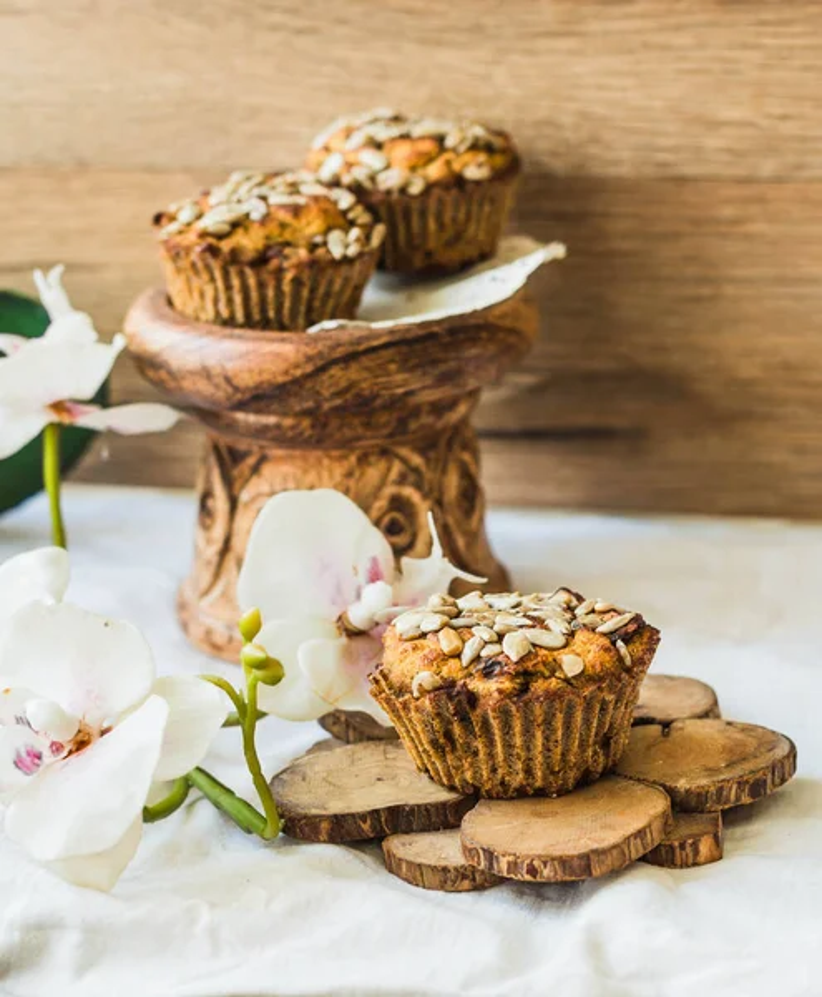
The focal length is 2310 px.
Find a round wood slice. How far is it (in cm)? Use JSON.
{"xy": [567, 831], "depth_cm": 57.0}
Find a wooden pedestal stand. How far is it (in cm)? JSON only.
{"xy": [329, 431], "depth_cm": 69.4}
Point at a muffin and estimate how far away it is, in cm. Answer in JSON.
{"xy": [513, 688], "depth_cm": 57.5}
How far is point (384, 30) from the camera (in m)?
0.806
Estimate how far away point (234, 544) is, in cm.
73.0
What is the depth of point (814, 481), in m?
0.845
